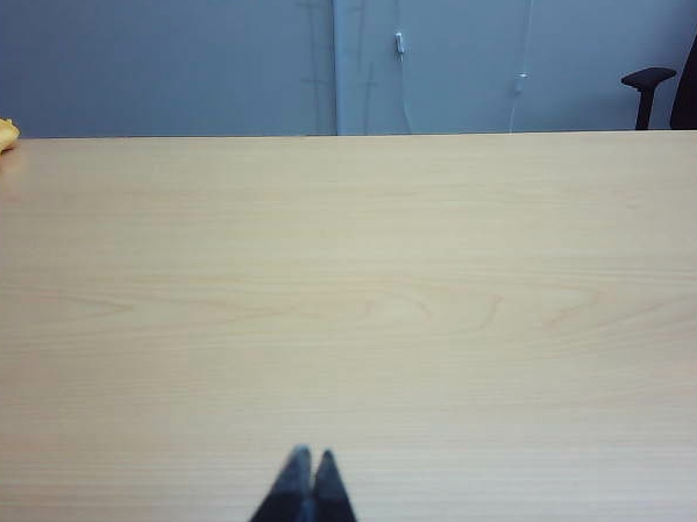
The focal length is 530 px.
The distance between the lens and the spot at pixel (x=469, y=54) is 1.81 m.
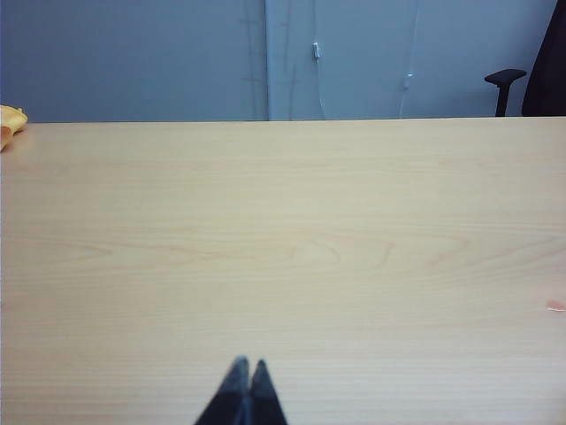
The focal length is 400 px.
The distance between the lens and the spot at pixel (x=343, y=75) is 1.87 m.
